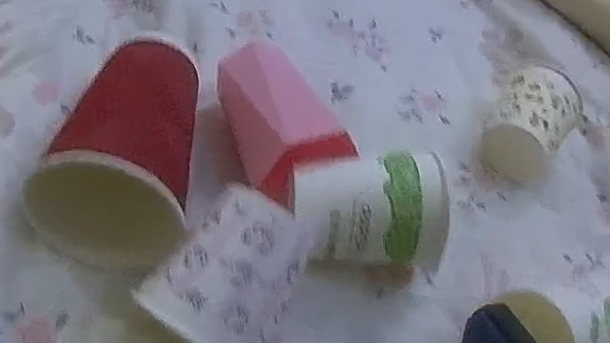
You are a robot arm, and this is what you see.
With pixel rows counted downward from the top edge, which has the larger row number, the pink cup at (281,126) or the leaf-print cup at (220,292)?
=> the leaf-print cup
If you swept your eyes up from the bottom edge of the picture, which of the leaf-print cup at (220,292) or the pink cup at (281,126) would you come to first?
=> the leaf-print cup
